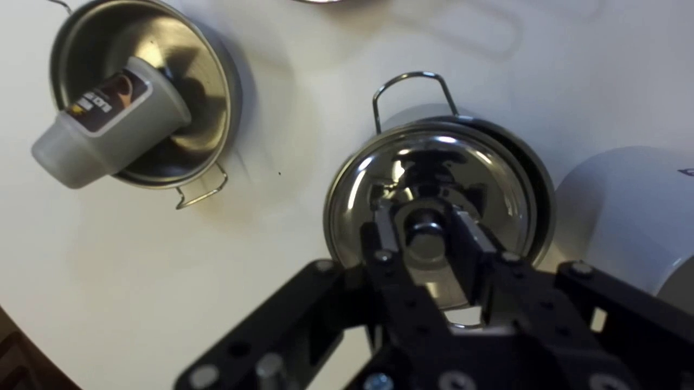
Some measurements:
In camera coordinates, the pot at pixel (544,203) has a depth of 7.2 in.
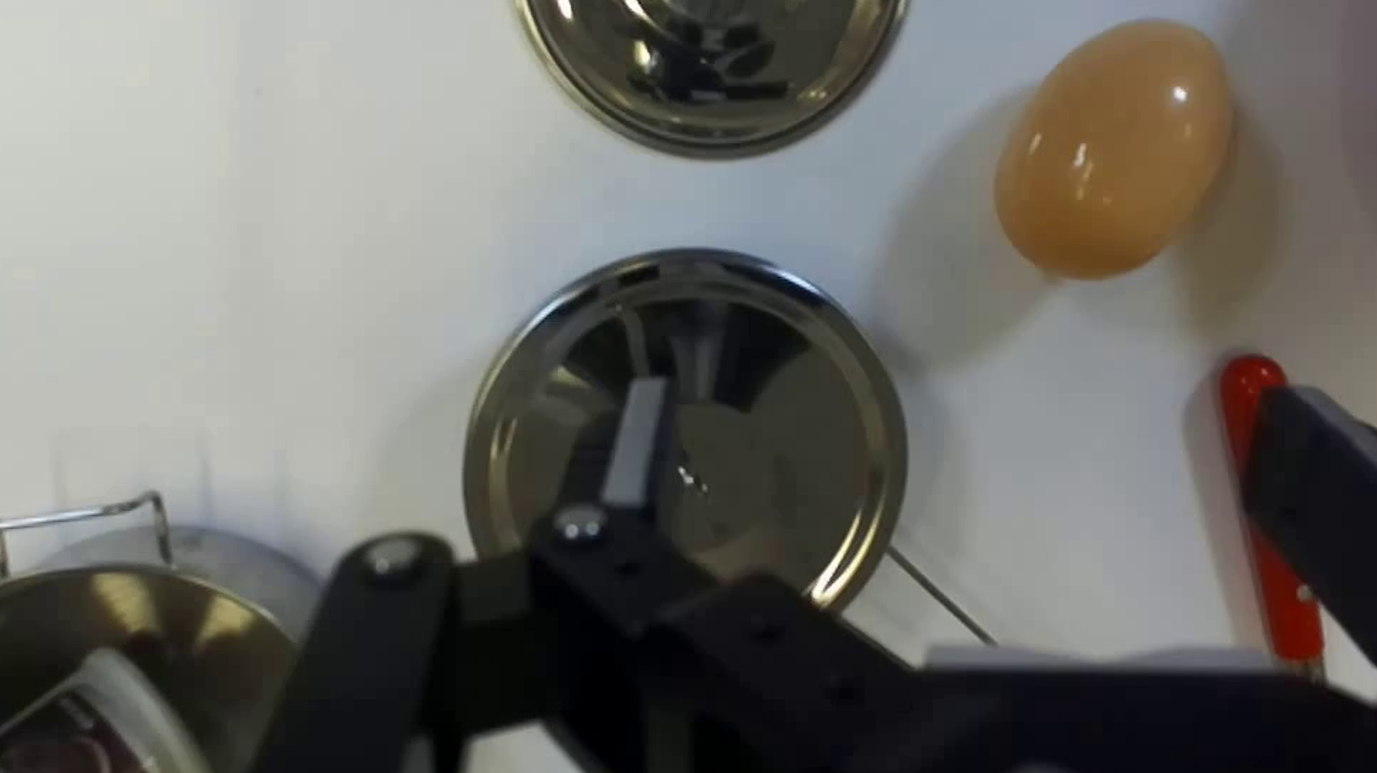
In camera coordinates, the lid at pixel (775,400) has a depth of 9.3 in.
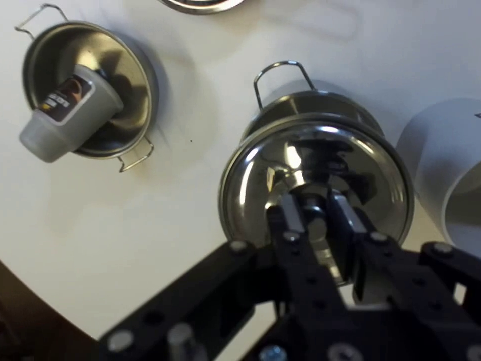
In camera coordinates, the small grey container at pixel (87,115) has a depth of 10.5 in.
